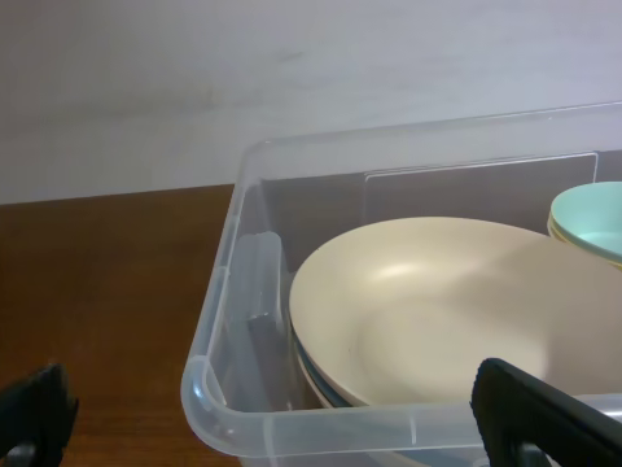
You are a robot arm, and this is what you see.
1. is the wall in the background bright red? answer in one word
no
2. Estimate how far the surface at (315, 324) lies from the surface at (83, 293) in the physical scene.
0.276 meters.
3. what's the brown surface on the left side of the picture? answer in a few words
a dark wooden tabletop
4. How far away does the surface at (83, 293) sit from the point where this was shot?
0.417 meters.
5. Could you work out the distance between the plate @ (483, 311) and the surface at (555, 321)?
0.044 meters.
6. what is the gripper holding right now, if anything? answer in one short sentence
the gripper isn't holding anything.
